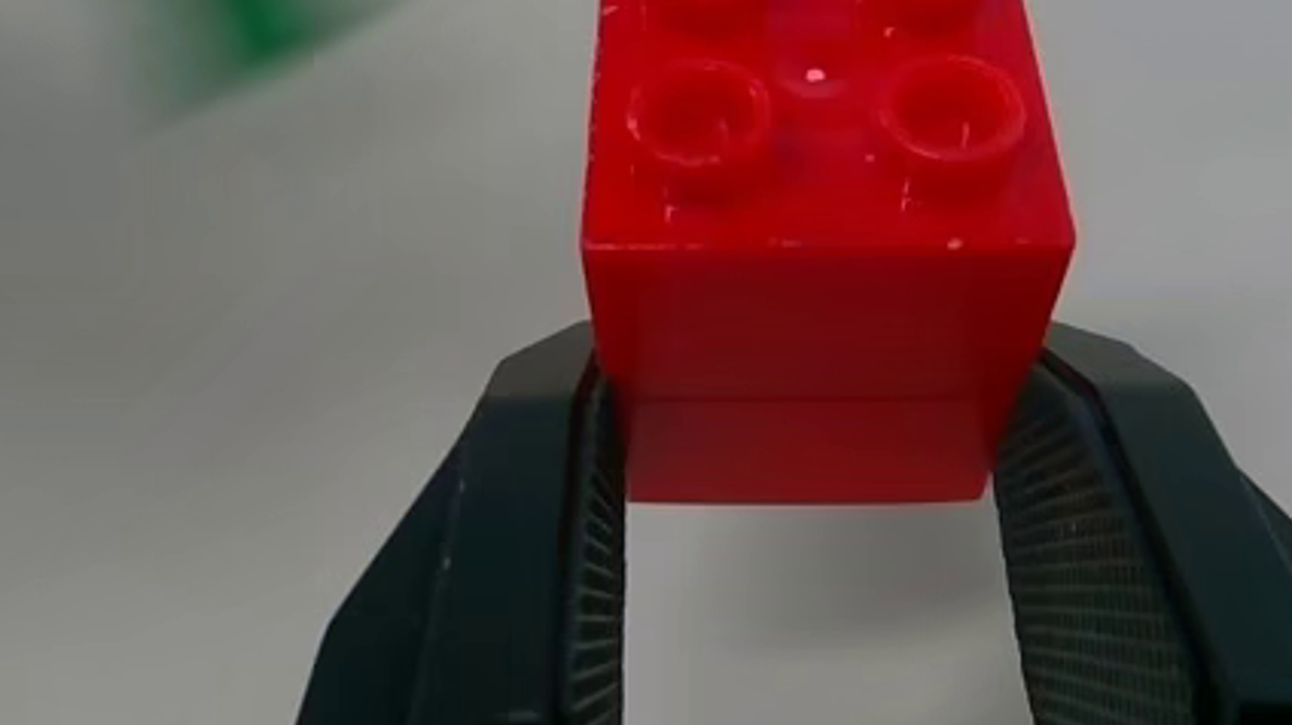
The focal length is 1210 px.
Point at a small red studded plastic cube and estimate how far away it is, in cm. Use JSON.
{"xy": [821, 187], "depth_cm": 7.7}
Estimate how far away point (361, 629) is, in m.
0.07
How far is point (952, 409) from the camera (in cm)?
8.9
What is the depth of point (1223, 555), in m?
0.07
